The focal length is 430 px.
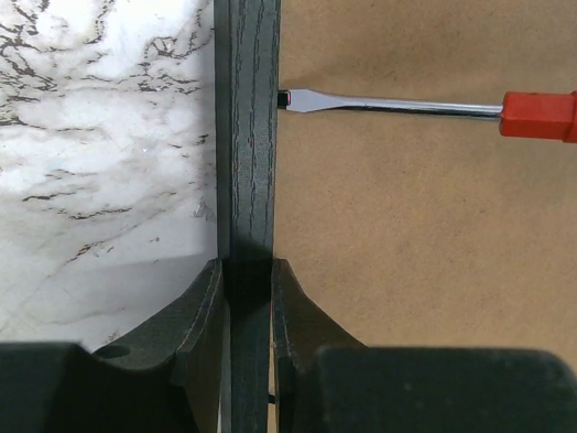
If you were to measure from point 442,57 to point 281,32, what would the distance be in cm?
6.2

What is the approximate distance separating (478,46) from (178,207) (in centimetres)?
12.0

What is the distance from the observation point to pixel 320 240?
0.514ft

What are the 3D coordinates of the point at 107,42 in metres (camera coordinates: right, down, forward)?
(-0.050, -0.048, 0.115)

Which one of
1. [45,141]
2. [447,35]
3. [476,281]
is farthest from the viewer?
[476,281]

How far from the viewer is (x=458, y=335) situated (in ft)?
0.697

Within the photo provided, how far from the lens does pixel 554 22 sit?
167 millimetres

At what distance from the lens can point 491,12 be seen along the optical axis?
6.04 inches

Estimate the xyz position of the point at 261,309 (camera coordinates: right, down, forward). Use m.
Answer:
(-0.010, 0.032, 0.150)

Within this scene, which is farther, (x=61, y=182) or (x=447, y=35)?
(x=447, y=35)

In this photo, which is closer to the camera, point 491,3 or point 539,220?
point 491,3

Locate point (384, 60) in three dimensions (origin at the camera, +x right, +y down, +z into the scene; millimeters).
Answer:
(31, -51, 142)

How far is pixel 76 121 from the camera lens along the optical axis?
0.119 m

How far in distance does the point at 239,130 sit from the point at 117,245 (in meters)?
0.054

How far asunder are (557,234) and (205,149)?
179 mm

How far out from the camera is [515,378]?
3.4 centimetres

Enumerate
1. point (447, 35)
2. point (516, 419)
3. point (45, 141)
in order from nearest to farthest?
point (516, 419)
point (45, 141)
point (447, 35)

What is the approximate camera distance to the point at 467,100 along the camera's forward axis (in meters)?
0.163

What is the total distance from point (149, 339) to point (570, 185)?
20.6cm

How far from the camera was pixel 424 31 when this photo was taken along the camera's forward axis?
5.68 inches

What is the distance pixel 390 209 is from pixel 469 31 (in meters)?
0.068

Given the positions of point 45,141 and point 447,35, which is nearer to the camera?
point 45,141

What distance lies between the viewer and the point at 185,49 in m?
0.124
